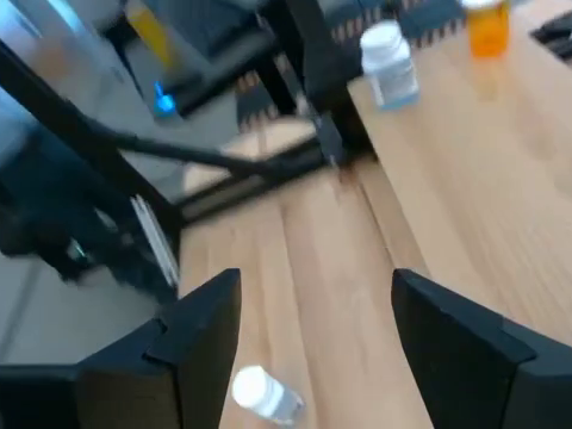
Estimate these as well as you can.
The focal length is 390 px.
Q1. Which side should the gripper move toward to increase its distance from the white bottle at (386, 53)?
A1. Left.

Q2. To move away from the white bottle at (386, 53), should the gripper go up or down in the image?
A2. Down.

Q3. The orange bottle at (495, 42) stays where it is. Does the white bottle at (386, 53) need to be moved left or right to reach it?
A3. Right.

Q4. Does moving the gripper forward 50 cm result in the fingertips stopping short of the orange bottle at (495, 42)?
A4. No.

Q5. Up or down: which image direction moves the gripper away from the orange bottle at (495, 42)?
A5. Down.

